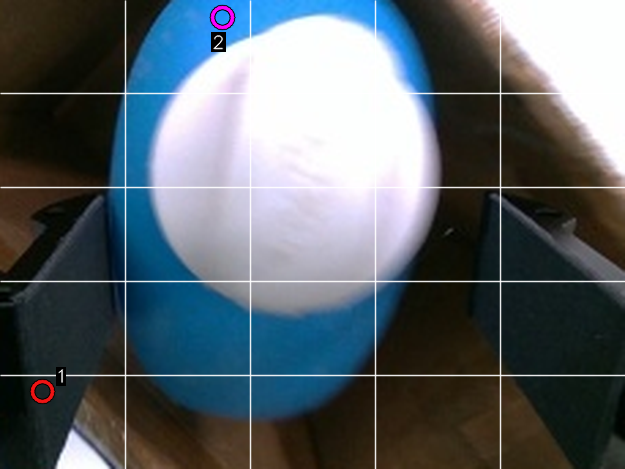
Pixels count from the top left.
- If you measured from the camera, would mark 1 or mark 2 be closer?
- mark 1
